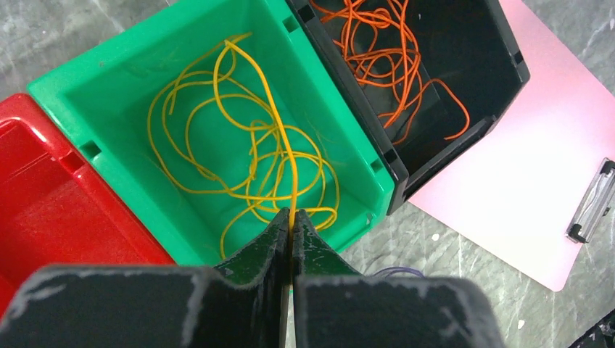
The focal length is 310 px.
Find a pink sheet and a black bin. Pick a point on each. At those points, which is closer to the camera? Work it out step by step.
Pink sheet: at (509, 206), depth ~ 31.4 cm
Black bin: at (473, 57), depth ~ 22.0 cm
Comparison: 22.0 < 31.4
Answer: black bin
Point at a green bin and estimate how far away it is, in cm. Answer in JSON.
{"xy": [95, 94], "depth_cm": 15.3}
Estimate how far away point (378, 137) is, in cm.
17.6
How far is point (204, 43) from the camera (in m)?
0.175
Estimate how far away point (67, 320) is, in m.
0.031
